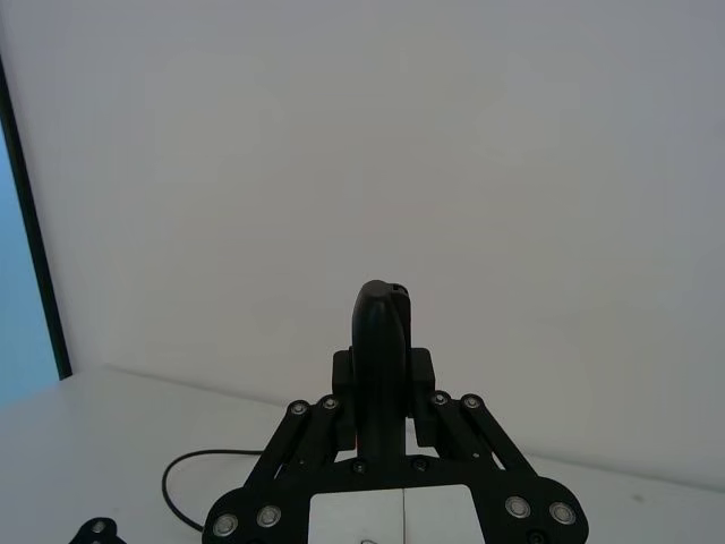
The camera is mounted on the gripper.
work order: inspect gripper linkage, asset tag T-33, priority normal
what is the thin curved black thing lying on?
it's lying on the white flat surface.
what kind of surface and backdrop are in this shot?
a white tabletop against a plain pale wall
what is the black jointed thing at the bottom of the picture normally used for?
it's a gripper, used for grabbing and holding objects.
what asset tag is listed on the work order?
the asset tag listed is T-33.
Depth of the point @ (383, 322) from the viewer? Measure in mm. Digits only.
147
